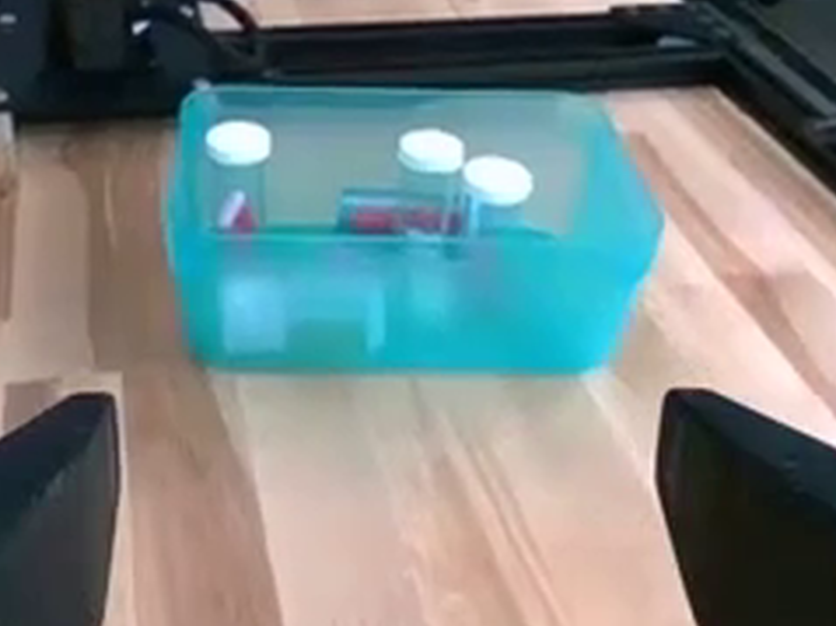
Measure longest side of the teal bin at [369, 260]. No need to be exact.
18 cm.
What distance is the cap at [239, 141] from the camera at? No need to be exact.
46 cm.
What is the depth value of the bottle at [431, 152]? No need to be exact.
45 cm.
